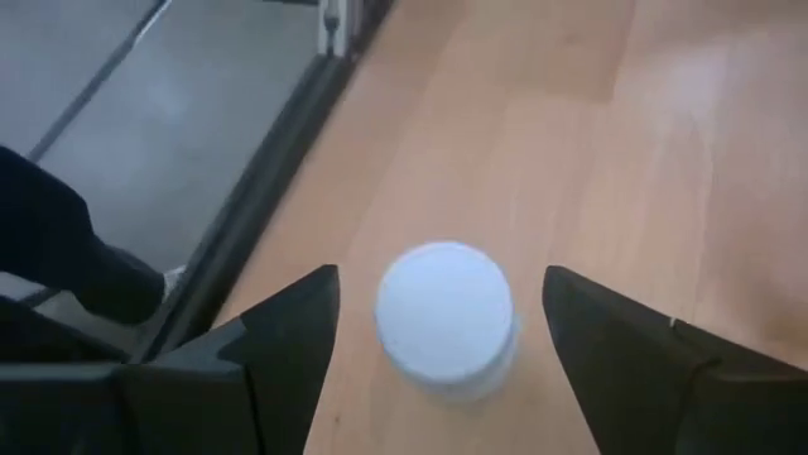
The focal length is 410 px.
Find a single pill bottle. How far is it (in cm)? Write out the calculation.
Position in the image: (445, 314)
Edges: (420, 382), (477, 249)
Size in the image = sqrt((477 - 420)^2 + (382 - 249)^2) = 145 px
Real size: about 3.2 cm
Depth = focal length * real size / size in the image = 410 * 3.2 / 145 = 9.0 cm
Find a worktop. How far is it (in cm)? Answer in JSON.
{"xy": [606, 151], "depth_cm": 17.5}
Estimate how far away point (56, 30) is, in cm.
171.9
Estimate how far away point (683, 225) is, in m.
0.156
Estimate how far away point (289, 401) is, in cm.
7.3
